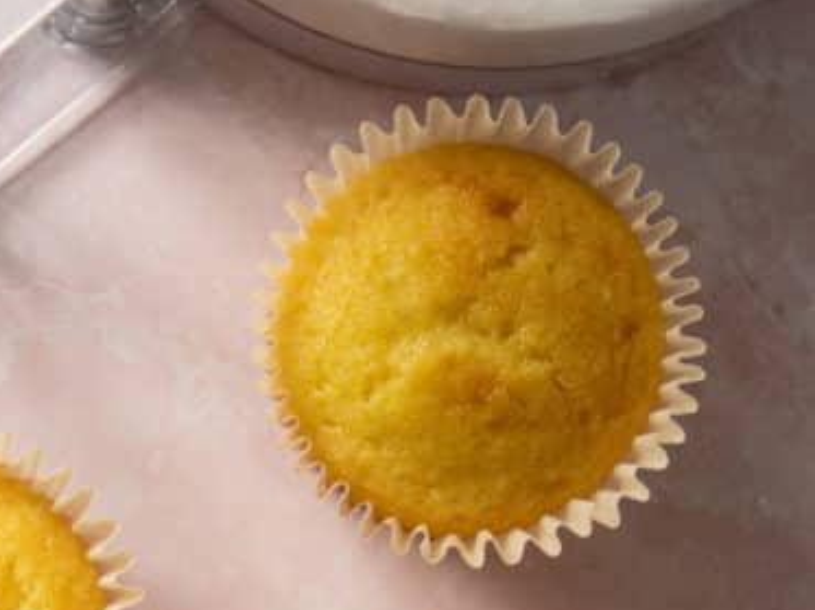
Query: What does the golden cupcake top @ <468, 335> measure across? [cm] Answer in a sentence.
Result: I'd put it at 6.0 cm.
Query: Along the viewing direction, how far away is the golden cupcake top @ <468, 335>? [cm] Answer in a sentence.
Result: The camera is 52.9 cm from the golden cupcake top @ <468, 335>.
